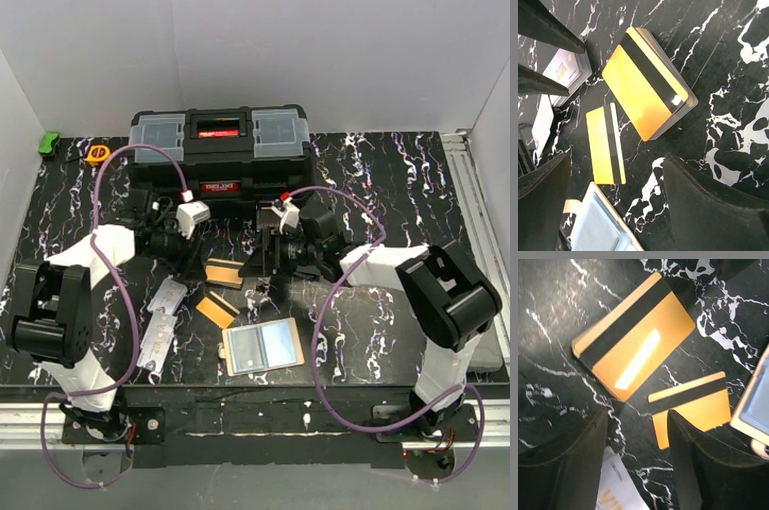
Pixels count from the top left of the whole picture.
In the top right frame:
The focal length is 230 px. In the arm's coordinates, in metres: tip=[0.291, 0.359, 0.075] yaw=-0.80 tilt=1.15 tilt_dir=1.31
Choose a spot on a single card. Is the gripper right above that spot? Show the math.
Single card: at (606, 144)
Where the gripper would land: (670, 151)
Offset right in the picture ~ -0.085 m
Offset up in the picture ~ 0.004 m
Picture right, in the arm's axes = (cos(yaw), sin(yaw)) = (cos(-0.80), sin(-0.80)) = (0.697, -0.717)
Picture up, in the arm's axes = (-sin(yaw), cos(yaw)) = (0.717, 0.697)
Move = offset right * picture right + offset up * picture up = -0.085 * (0.697, -0.717) + 0.004 * (0.717, 0.697) = (-0.056, 0.064) m
Target = tip + move = (0.291, 0.359) + (-0.056, 0.064) = (0.235, 0.423) m
Length of the move = sqrt((-0.056)**2 + 0.064**2) = 0.085 m
Lined up (within 0.02 m)? 0.085 >= 0.02, so no
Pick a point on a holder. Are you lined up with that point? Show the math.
Holder: at (600, 225)
Where the gripper would land: (670, 151)
Offset right in the picture ~ -0.085 m
Offset up in the picture ~ -0.083 m
Picture right, in the arm's axes = (cos(yaw), sin(yaw)) = (cos(-0.80), sin(-0.80)) = (0.697, -0.717)
Picture up, in the arm's axes = (-sin(yaw), cos(yaw)) = (0.717, 0.697)
Move = offset right * picture right + offset up * picture up = -0.085 * (0.697, -0.717) + (-0.083) * (0.717, 0.697) = (-0.119, 0.003) m
Target = tip + move = (0.291, 0.359) + (-0.119, 0.003) = (0.172, 0.362) m
Length of the move = sqrt((-0.119)**2 + 0.003**2) = 0.119 m
Lined up (within 0.02 m)? 0.119 >= 0.02, so no
